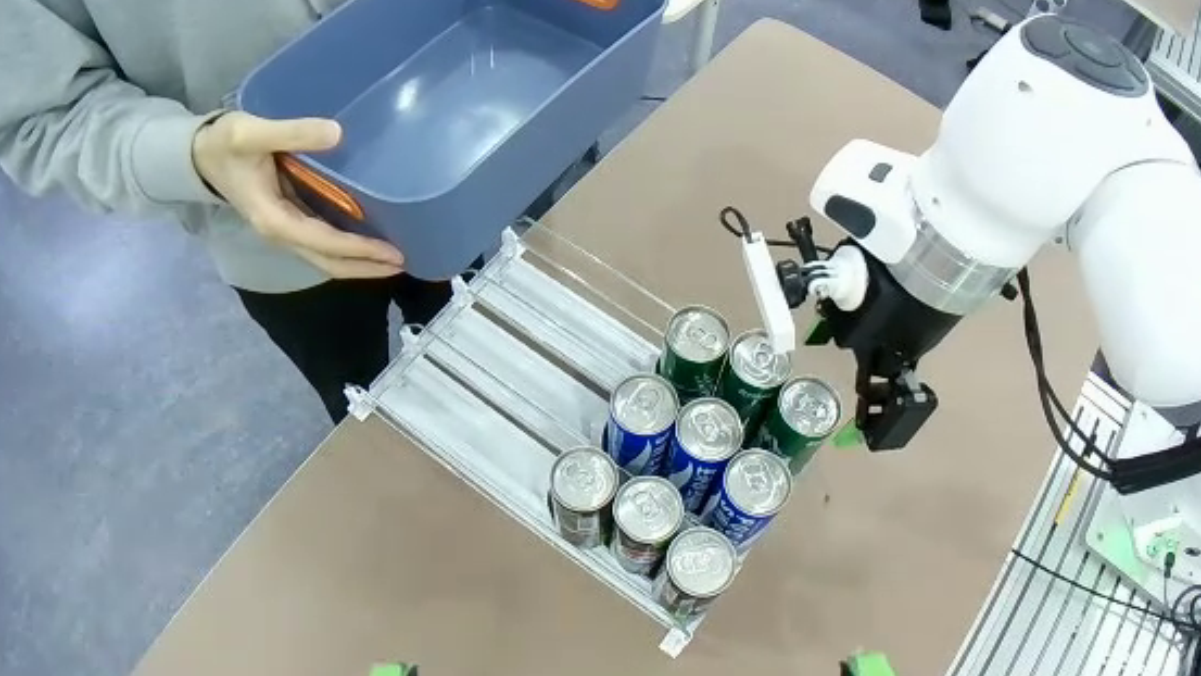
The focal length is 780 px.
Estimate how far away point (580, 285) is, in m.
0.781
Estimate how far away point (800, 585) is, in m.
0.683
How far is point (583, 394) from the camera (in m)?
0.733
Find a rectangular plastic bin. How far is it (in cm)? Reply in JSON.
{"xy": [478, 70], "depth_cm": 58.3}
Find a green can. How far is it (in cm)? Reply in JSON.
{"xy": [696, 338], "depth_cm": 60.3}
